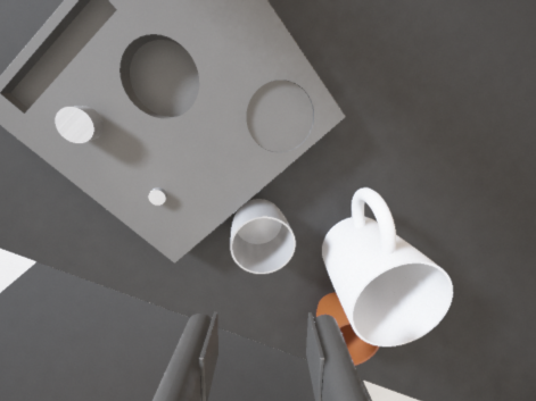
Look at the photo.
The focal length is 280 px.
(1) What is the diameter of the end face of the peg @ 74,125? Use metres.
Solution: 0.021 m
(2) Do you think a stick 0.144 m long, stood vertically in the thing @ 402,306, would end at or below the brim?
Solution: no
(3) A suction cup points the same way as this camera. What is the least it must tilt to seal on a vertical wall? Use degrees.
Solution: 69 degrees
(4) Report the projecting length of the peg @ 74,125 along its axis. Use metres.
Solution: 0.016 m
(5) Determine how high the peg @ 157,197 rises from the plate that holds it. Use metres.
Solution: 0.006 m
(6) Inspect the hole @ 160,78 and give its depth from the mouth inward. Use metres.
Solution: 0.019 m
